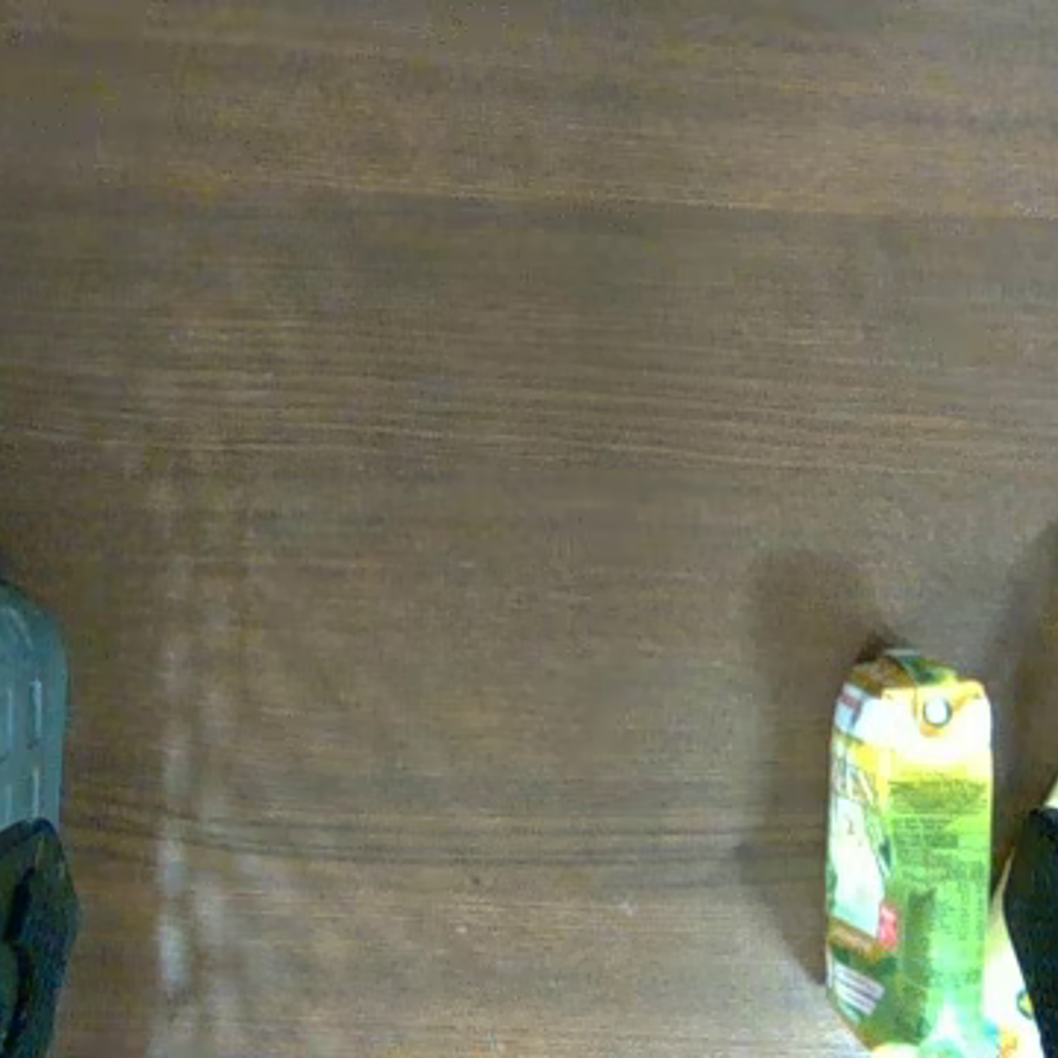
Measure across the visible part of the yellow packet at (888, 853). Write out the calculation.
True span ≈ 5.9 cm
Endpoints: (830, 853), (988, 853)
Span in the image = 988 - 830 = 158 px
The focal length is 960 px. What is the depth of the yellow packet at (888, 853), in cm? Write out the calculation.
Distance = focal length · true span / span in the image = 960 · 5.9 / 158 = 35.8 cm
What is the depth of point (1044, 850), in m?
0.09
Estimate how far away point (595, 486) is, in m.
0.39
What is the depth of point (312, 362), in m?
0.39
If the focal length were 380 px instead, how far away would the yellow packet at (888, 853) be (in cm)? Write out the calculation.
Distance = focal length · true span / span in the image = 380 · 5.9 / 158 = 14.2 cm
